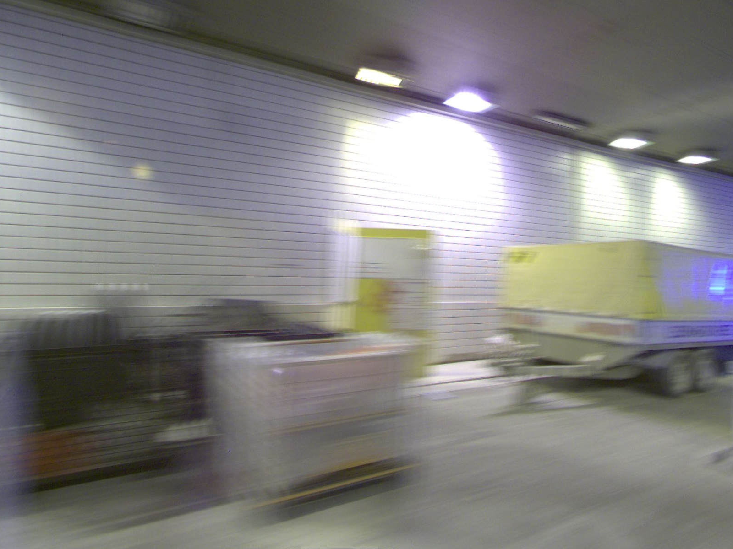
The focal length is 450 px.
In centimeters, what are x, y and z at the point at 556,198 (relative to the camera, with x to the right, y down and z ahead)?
(393, -152, 958)

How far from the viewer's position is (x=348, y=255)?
267 inches

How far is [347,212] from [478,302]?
303 cm

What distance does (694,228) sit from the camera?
1231cm

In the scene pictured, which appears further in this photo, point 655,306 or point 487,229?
point 487,229

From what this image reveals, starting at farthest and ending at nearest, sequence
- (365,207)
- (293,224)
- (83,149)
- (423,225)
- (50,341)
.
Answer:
(423,225), (365,207), (293,224), (83,149), (50,341)

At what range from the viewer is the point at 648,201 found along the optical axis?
11250mm

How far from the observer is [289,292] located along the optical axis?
21.4ft

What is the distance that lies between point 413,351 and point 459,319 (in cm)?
157

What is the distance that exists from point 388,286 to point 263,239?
1.98m

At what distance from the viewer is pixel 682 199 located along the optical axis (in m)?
12.0

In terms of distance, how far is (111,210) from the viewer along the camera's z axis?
528cm

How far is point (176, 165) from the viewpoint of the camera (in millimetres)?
5672

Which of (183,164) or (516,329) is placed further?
(516,329)

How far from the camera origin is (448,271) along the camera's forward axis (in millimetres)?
8059

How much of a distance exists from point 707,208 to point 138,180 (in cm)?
1402

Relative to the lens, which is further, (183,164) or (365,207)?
(365,207)

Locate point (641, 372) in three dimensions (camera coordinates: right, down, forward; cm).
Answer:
(441, 152, 747)

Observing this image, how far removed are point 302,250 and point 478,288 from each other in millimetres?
3596

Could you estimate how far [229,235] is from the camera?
19.7 ft

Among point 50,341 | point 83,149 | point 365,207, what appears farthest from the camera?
point 365,207

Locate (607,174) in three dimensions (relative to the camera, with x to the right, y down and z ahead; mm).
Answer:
(5416, -2166, 10471)

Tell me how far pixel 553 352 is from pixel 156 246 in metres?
5.37
